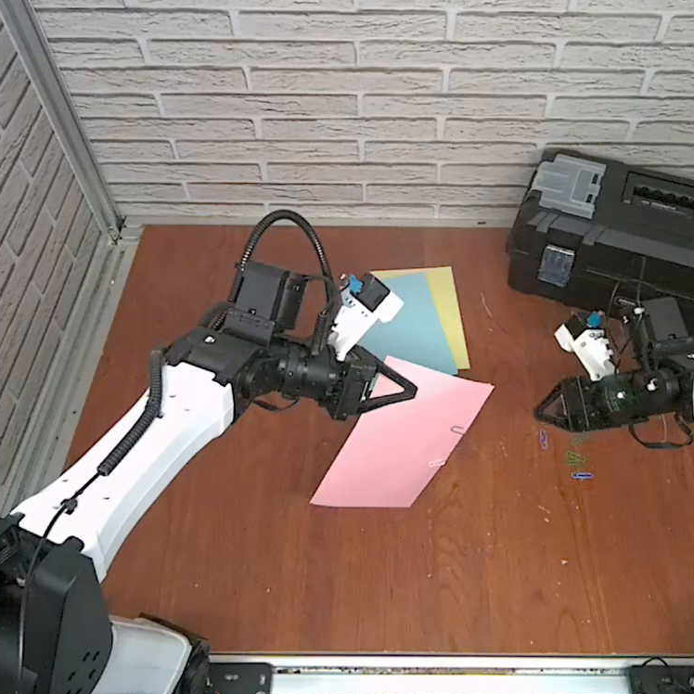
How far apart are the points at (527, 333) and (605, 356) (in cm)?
25.2
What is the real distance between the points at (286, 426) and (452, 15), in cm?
64.2
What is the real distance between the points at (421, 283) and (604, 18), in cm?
49.8
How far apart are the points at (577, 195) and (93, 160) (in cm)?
80.8
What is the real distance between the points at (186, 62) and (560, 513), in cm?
85.1
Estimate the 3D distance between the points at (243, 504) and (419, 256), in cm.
51.2
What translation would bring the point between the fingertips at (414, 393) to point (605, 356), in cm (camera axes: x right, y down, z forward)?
24.1, -3.2, 9.4
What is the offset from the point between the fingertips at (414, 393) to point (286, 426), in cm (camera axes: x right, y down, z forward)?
-18.2, 8.3, 23.5
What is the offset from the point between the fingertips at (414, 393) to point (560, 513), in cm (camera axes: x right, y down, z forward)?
19.9, 18.3, 15.1
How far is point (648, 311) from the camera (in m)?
0.749
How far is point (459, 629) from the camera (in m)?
0.808
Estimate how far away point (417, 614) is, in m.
0.819
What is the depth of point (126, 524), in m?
0.481
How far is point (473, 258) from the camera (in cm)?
118.8
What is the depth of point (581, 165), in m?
1.067
